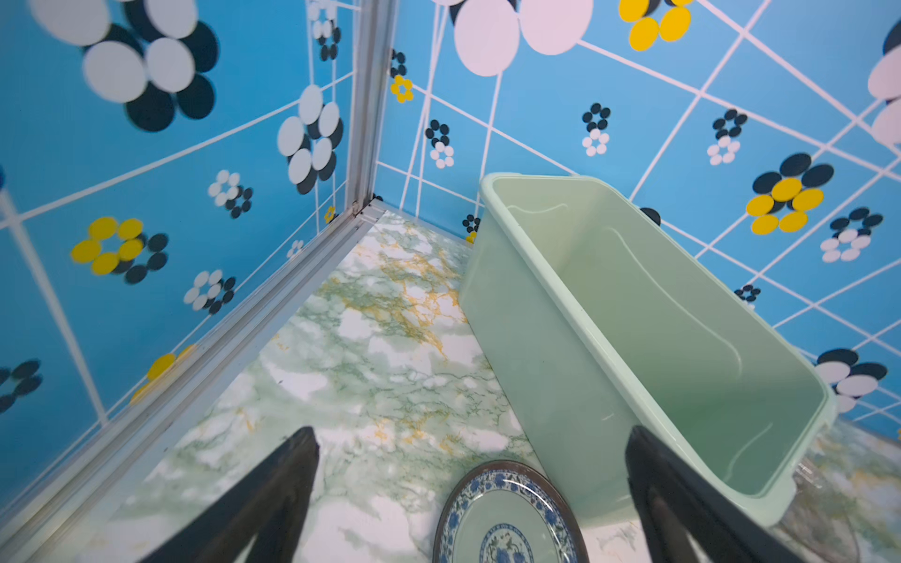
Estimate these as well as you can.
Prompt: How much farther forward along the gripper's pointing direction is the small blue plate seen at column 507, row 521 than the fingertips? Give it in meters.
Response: 0.109

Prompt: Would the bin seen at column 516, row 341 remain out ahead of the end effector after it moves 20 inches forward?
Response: no

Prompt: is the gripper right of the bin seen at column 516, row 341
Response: no

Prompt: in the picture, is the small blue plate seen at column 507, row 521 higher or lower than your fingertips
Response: lower

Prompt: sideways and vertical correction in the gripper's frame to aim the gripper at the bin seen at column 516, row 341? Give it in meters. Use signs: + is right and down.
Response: 0.058, 0.146

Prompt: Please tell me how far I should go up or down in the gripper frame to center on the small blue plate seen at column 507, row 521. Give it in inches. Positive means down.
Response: 10.5

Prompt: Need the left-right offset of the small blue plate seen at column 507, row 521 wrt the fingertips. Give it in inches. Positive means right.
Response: 1.6

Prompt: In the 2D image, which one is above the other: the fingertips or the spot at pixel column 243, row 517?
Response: the fingertips

